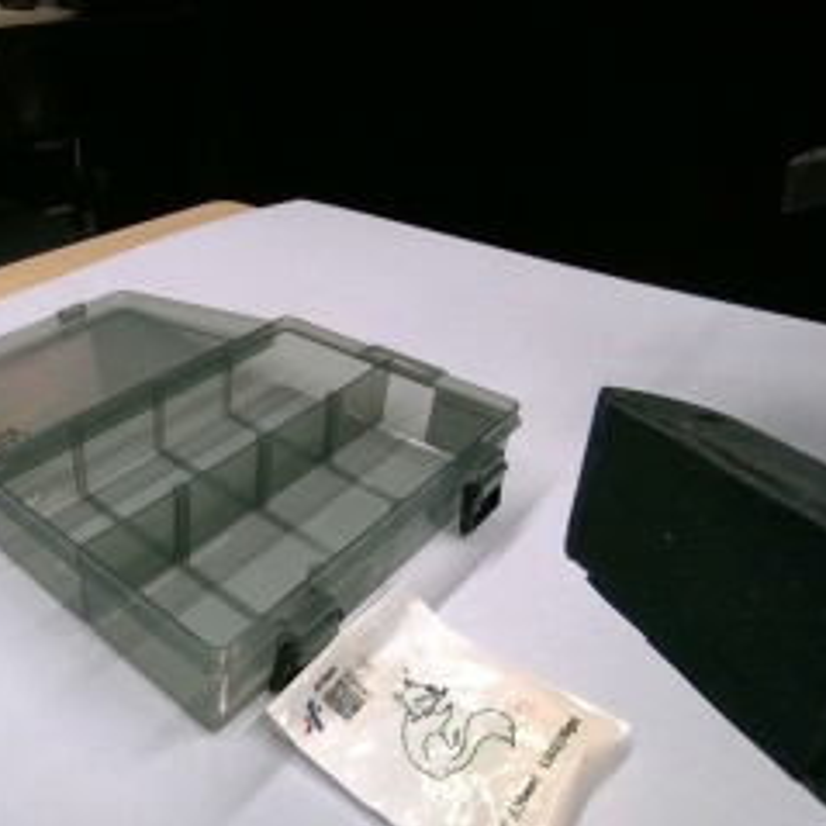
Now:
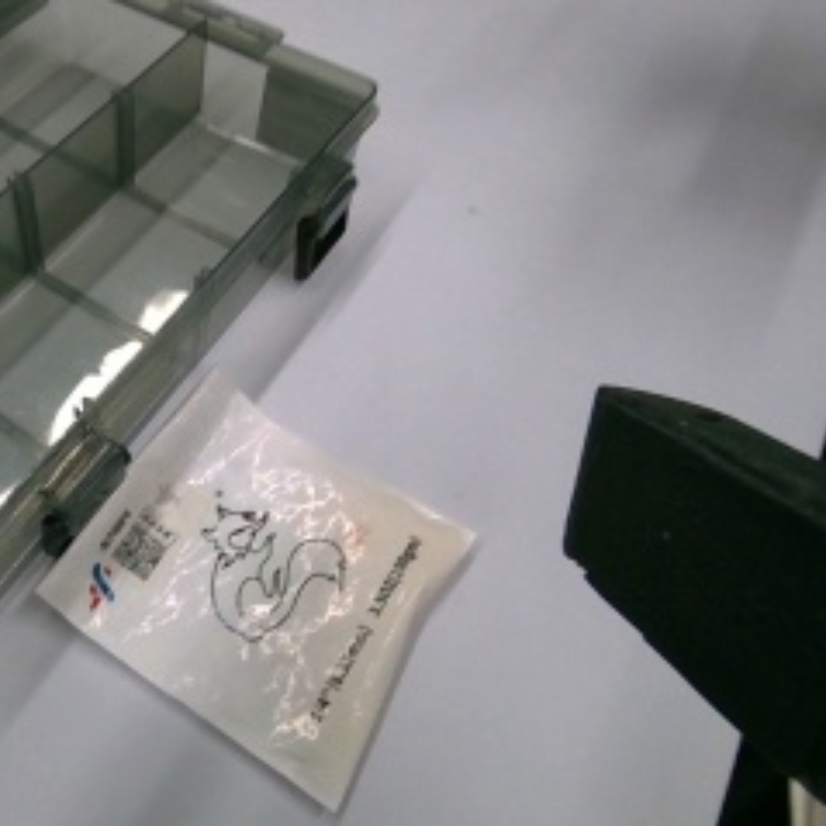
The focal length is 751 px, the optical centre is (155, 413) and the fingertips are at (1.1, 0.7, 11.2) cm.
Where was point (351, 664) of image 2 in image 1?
[526, 802]
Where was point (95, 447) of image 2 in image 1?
[319, 603]
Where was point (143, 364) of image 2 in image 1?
[354, 552]
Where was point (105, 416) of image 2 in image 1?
[329, 582]
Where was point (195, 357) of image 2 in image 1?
[381, 577]
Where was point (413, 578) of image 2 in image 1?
[575, 746]
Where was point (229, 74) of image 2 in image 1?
[406, 394]
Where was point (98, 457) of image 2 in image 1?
[320, 612]
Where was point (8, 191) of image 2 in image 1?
[251, 447]
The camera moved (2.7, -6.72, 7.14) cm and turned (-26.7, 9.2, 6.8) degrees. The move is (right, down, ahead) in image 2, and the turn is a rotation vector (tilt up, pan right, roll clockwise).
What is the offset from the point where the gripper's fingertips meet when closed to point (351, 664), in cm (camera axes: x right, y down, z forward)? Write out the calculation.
In image 1: (526, 802)
Lens distortion: small
Without the rotation = (526, 802) rotated by (26.7, -9.2, -6.8) degrees = (374, 380)
Shift in y = 380 − 664 = -284 px
Pixels from centre = 380 − 413 = -33 px
Depth = (focal length × move down − pixels from centre × move ahead) ÷ shift = (751 × (-6.72) − (-33) × 7.14) ÷ (-284) = (-5046.72 − (-235.62)) ÷ (-284) = -4811.1 ÷ (-284) = 16.9 cm
Right of the camera = (x − centre x) × depth ÷ focal length = (351 − 155) × 16.9 ÷ 751 = 4.4 cm
Down from the camera = (y − centre y) × depth ÷ focal length = (664 − 413) × 16.9 ÷ 751 = 5.6 cm
Offset = (right, down, depth) − fingertips = (4.4, 5.6, 16.9) − (1.1, 0.7, 11.2) = (3.3, 4.9, 5.7) cm
Would the fingertips close on that exact spot? no
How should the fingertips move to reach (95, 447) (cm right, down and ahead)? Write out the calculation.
In image 1: (319, 603)
Lens distortion: small
Without the rotation = (319, 603) rotated by (26.7, -9.2, -6.8) degrees = (194, 233)
Shift in y = 233 − 447 = -214 px
Pixels from centre = 233 − 413 = -180 px
Depth = (focal length × move down − pixels from centre × move ahead) ÷ shift = (751 × (-6.72) − (-180) × 7.14) ÷ (-214) = (-5046.72 − (-1285.2)) ÷ (-214) = -3761.52 ÷ (-214) = 17.6 cm
Right of the camera = (x − centre x) × depth ÷ focal length = (95 − 155) × 17.6 ÷ 751 = -1.4 cm
Down from the camera = (y − centre y) × depth ÷ focal length = (447 − 413) × 17.6 ÷ 751 = 0.8 cm
Offset = (right, down, depth) − fingertips = (-1.4, 0.8, 17.6) − (1.1, 0.7, 11.2) = (-2.5, 0.1, 6.4) cm
Would the fingertips close on that exact spot? no
